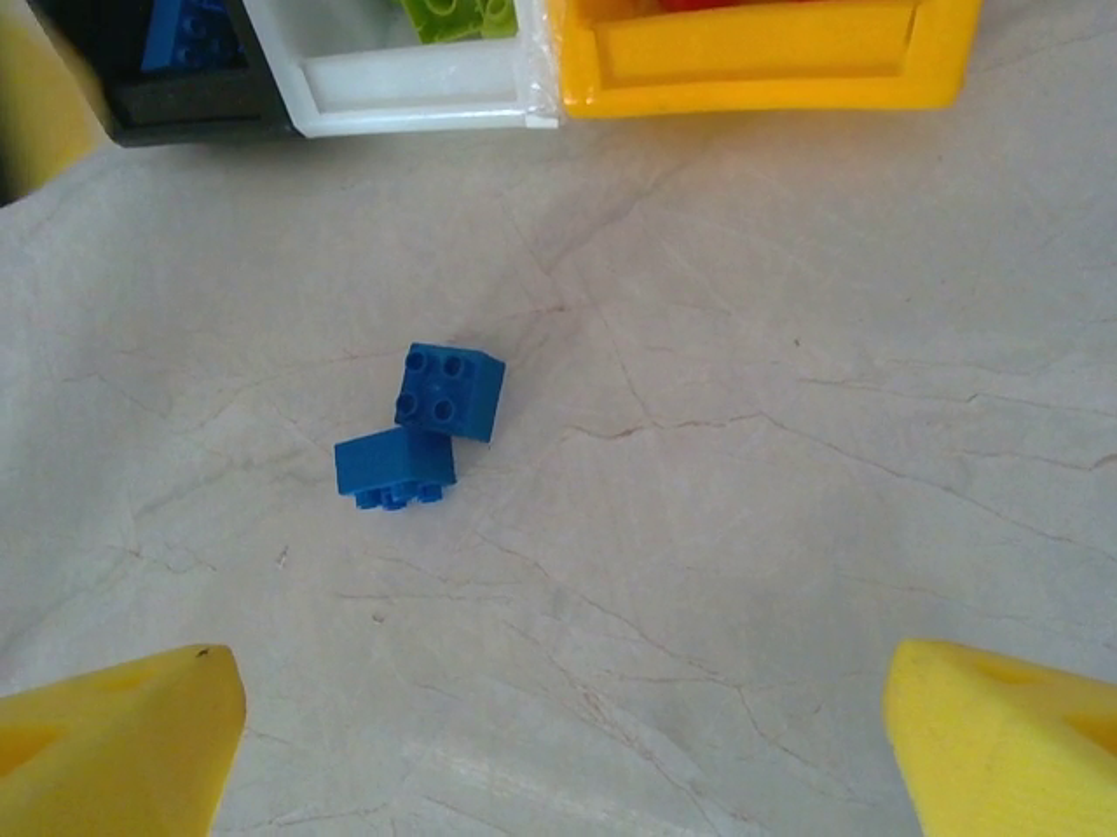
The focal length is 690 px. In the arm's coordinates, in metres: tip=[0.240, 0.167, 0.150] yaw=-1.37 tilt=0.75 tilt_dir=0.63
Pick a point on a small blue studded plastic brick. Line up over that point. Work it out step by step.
Small blue studded plastic brick: pixel (451, 384)
Where the gripper would land: (718, 613)
Error right in the image ≈ -0.088 m
Error up in the image ≈ 0.080 m
Image right, in the arm's axes = (cos(yaw), sin(yaw)) = (cos(-1.37), sin(-1.37)) = (0.199, -0.980)
Image up, in the arm's axes = (-sin(yaw), cos(yaw)) = (0.980, 0.199)
Move = error right × image right + error up × image up = -0.088 × (0.199, -0.980) + 0.080 × (0.980, 0.199) = (0.061, 0.102) m
Goal = tip + move = (0.240, 0.167) + (0.061, 0.102) = (0.301, 0.269) m
Distance to move = √(0.061² + 0.102²) = 0.119 m
Already lined up (within 0.02 m)? 0.119 ≥ 0.02, so no
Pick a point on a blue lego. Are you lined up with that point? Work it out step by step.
Blue lego: pixel (397, 466)
Where the gripper would land: (718, 613)
Error right in the image ≈ -0.102 m
Error up in the image ≈ 0.049 m
Image right, in the arm's axes = (cos(yaw), sin(yaw)) = (cos(-1.37), sin(-1.37)) = (0.199, -0.980)
Image up, in the arm's axes = (-sin(yaw), cos(yaw)) = (0.980, 0.199)
Move = error right × image right + error up × image up = -0.102 × (0.199, -0.980) + 0.049 × (0.980, 0.199) = (0.028, 0.110) m
Goal = tip + move = (0.240, 0.167) + (0.028, 0.110) = (0.268, 0.277) m
Distance to move = √(0.028² + 0.110²) = 0.114 m
Lined up (within 0.02 m)? 0.114 ≥ 0.02, so no
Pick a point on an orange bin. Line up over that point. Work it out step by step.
Orange bin: pixel (634, 60)
Where the gripper would land: (718, 613)
Error right in the image ≈ -0.008 m
Error up in the image ≈ 0.171 m
Image right, in the arm's axes = (cos(yaw), sin(yaw)) = (cos(-1.37), sin(-1.37)) = (0.199, -0.980)
Image up, in the arm's axes = (-sin(yaw), cos(yaw)) = (0.980, 0.199)
Move = error right × image right + error up × image up = -0.008 × (0.199, -0.980) + 0.171 × (0.980, 0.199) = (0.166, 0.042) m
Goal = tip + move = (0.240, 0.167) + (0.166, 0.042) = (0.406, 0.209) m
Distance to move = √(0.166² + 0.042²) = 0.171 m
Already lined up (within 0.02 m)? 0.171 ≥ 0.02, so no
